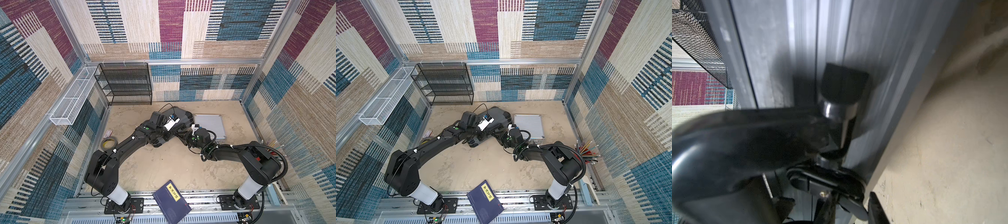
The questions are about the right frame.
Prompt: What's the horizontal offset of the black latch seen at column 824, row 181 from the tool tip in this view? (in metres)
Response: 0.017 metres left

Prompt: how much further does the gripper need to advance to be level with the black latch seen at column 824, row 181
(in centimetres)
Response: 0.5 centimetres

